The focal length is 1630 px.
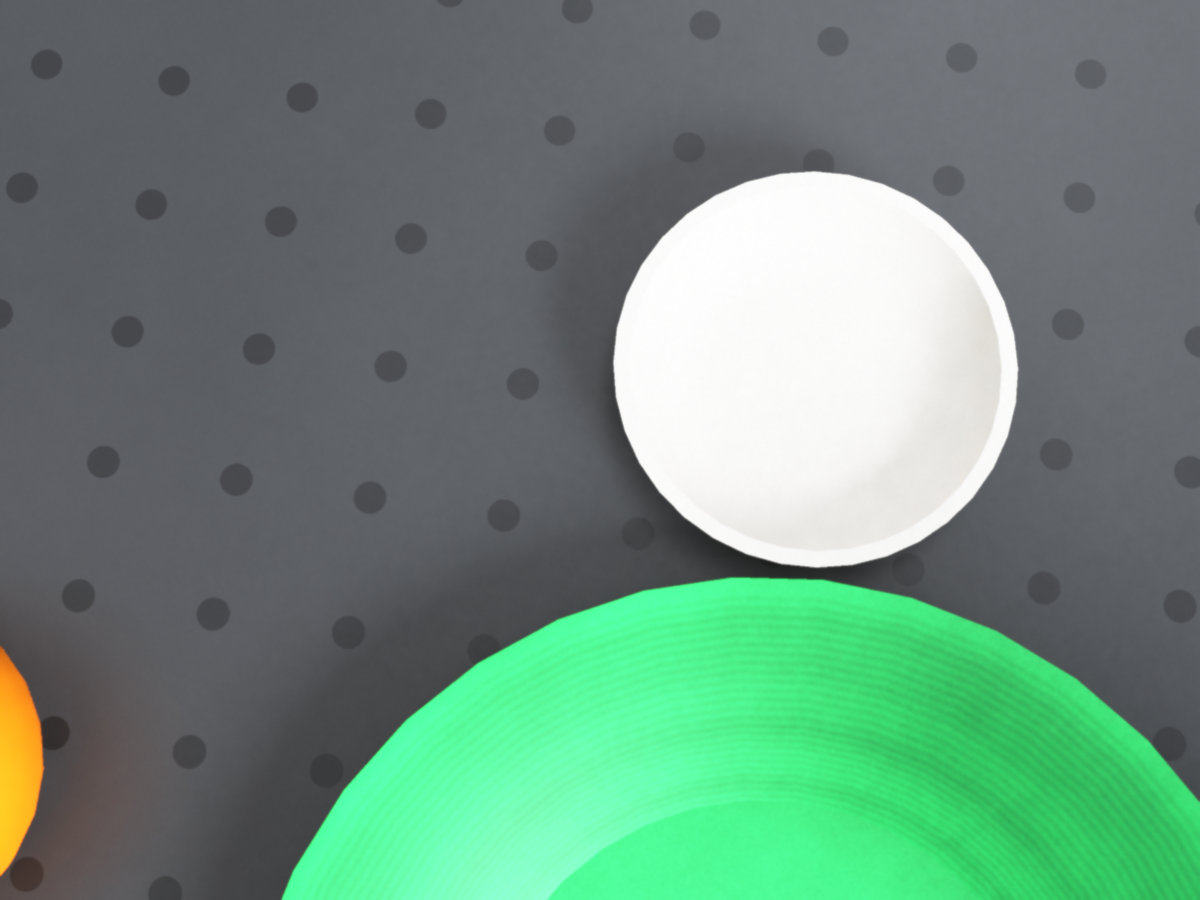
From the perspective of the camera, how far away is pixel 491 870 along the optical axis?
0.311 m

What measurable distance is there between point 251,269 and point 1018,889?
197 mm

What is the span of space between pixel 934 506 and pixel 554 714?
3.29 inches

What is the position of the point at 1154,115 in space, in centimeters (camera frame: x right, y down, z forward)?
(11.7, -7.1, 34.5)

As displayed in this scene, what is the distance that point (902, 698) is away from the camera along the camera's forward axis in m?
0.312

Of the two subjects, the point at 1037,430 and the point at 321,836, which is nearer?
the point at 321,836

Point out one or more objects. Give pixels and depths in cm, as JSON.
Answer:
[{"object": "bowl", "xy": [815, 369], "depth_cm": 33.2}]

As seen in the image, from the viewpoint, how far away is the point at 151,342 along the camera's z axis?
1.104 feet

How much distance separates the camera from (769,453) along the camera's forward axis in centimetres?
32.9

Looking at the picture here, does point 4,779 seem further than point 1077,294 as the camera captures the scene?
No

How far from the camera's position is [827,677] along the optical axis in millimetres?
313

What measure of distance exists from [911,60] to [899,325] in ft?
0.194

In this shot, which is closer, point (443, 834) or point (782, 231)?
point (443, 834)

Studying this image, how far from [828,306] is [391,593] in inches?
4.19

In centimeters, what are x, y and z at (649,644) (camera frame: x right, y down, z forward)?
(0.9, 3.7, 31.1)

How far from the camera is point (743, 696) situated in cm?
31.3

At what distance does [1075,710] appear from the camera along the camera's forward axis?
307mm

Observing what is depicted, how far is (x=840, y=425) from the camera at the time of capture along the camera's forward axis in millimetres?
330
